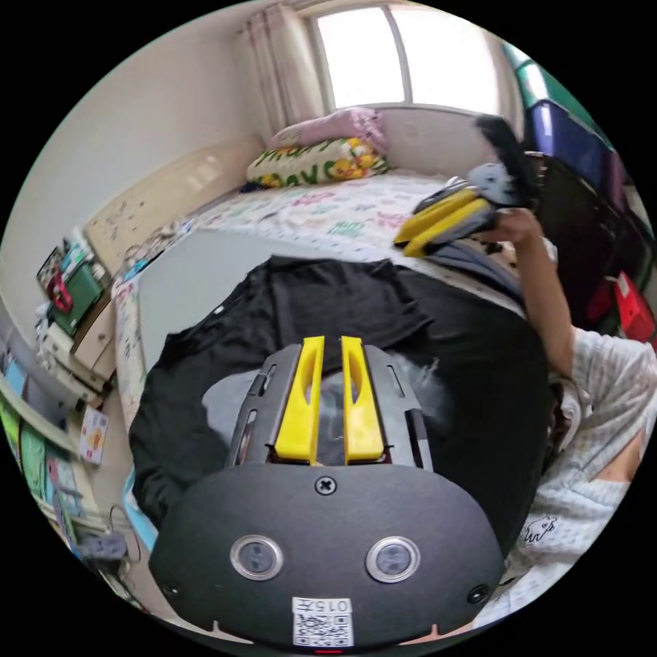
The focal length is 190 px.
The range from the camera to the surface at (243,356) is 0.43 meters.
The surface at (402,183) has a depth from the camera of 1.26 meters.
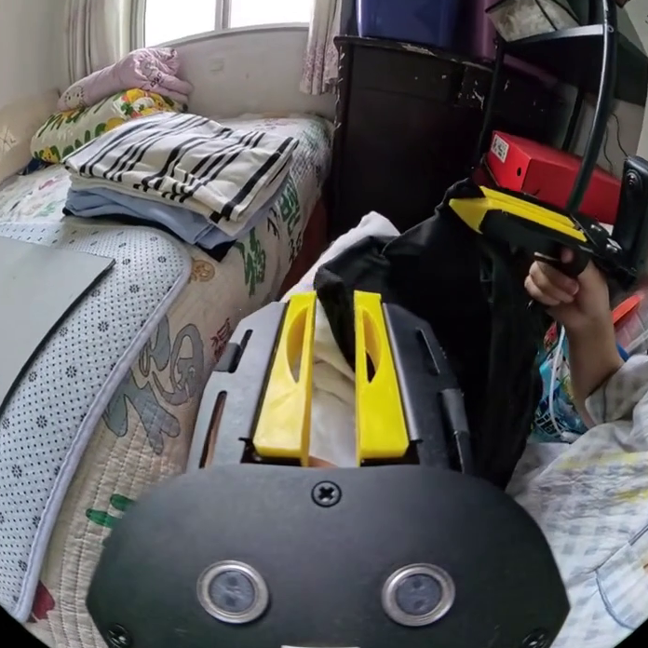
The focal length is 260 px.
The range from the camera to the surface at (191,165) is 0.61 meters.
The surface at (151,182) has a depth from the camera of 0.55 meters.
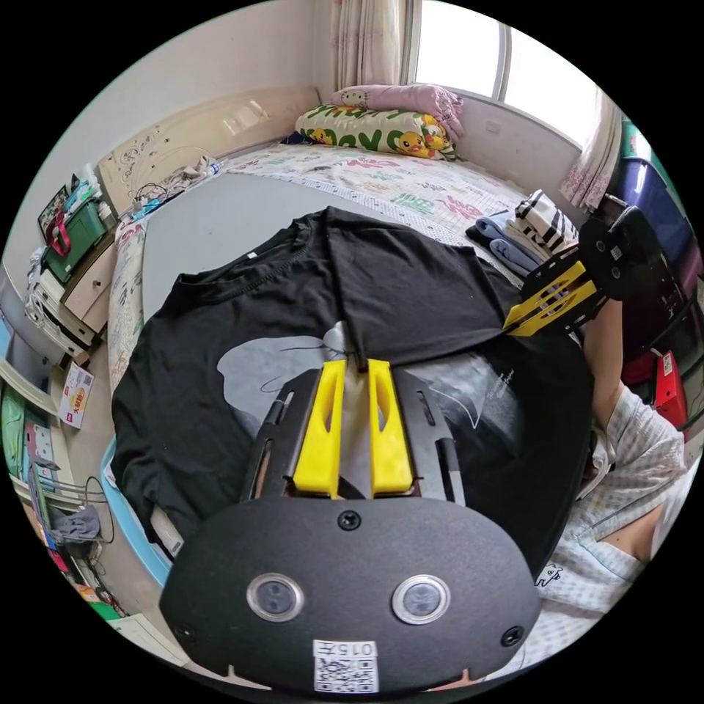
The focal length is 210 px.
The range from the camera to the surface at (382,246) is 0.44 meters.
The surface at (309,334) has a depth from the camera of 0.34 meters.
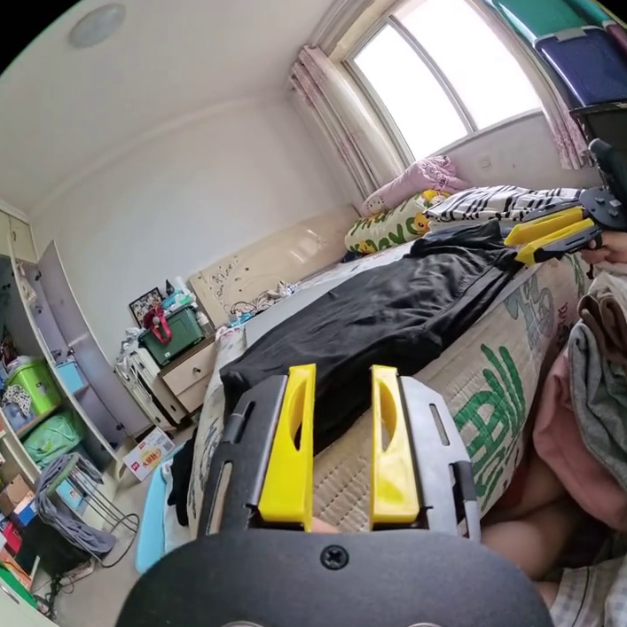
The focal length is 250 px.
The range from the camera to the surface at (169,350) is 3.01 meters.
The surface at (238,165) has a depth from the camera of 3.71 meters.
